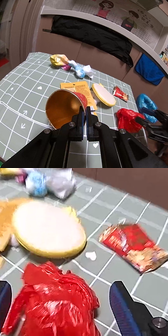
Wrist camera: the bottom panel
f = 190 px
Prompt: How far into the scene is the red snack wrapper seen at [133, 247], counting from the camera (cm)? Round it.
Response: 25 cm

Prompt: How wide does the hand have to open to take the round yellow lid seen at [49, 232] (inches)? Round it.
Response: 4 in

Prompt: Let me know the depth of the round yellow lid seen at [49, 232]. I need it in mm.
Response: 247 mm

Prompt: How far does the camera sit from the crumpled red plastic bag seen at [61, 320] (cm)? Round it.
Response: 13 cm

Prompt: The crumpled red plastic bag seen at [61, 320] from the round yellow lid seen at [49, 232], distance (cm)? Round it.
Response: 13 cm

